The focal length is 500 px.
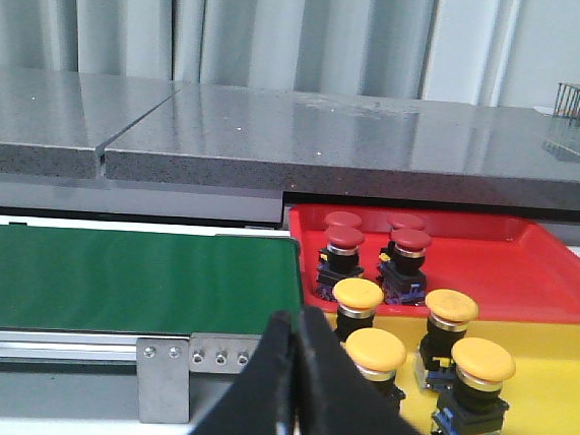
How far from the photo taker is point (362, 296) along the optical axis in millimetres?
373

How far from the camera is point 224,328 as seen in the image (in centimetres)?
33.3

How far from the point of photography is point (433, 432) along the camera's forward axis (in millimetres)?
349

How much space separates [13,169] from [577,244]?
0.728m

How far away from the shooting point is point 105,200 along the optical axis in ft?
2.082

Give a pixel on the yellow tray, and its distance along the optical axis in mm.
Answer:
(571, 396), 395 mm

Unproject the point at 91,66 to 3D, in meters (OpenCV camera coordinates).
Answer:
(-0.458, -0.349, 1.165)

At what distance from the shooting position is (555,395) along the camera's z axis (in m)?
0.394

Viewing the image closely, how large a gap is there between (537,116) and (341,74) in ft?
1.492

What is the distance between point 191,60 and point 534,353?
97.1cm

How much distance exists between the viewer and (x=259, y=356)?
90mm

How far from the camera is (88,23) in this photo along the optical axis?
3.705 feet

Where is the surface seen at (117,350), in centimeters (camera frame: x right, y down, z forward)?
(-11.1, 8.5, 32.4)

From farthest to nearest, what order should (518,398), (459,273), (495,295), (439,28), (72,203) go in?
1. (439,28)
2. (72,203)
3. (459,273)
4. (495,295)
5. (518,398)

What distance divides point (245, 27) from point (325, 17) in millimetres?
192

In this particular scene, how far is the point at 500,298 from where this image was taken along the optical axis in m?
0.527

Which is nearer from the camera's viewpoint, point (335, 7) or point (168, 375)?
point (168, 375)

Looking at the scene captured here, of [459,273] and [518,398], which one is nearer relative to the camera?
[518,398]
